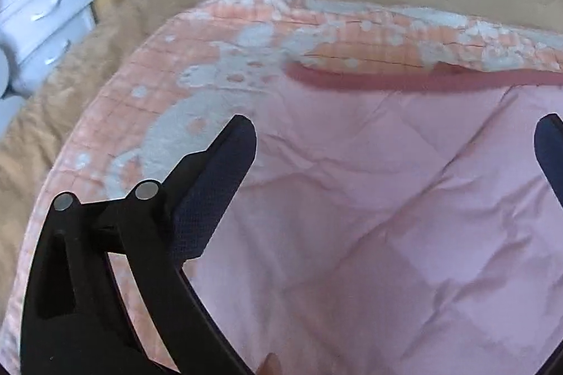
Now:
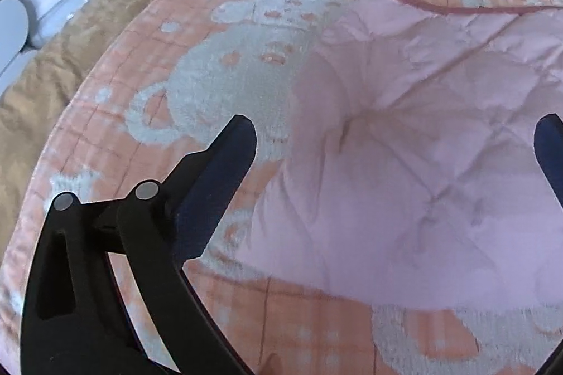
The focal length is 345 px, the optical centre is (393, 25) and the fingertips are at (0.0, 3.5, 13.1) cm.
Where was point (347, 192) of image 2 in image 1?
[319, 254]
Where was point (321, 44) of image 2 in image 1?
[281, 109]
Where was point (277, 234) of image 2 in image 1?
[249, 284]
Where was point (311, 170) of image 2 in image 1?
[282, 233]
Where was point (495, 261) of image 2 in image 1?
[465, 313]
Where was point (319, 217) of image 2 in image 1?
[292, 274]
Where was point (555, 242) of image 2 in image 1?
[521, 294]
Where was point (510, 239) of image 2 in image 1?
[477, 296]
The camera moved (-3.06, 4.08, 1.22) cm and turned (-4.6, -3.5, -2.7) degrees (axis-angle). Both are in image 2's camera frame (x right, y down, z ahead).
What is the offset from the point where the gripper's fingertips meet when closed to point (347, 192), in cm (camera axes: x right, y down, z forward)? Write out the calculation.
Same point in image 1: (319, 254)
Lens distortion: too large to triangulate
Depth by eye ≈ 17.6 cm
Right of the camera ≈ -2.5 cm
Down from the camera ≈ 9.4 cm
Offset = (right, down, depth) - fingertips = (-2.5, 9.4, 17.6) - (0.0, 3.5, 13.1) = (-2.5, 5.9, 4.5) cm
Between the fingers? no
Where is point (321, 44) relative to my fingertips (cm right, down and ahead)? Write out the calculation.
Same point in image 1: (281, 109)
Lens distortion: too large to triangulate
Depth by eye ≈ 28.6 cm
Right of the camera = (x - centre x) * depth / focal length = (321 - 393) * 28.6 / 345 = -6.0 cm
Down from the camera = (y - centre y) * depth / focal length = (44 - 25) * 28.6 / 345 = 1.6 cm
Offset = (right, down, depth) - fingertips = (-6.0, 1.6, 28.6) - (0.0, 3.5, 13.1) = (-6.0, -1.9, 15.5) cm
Between the fingers? no
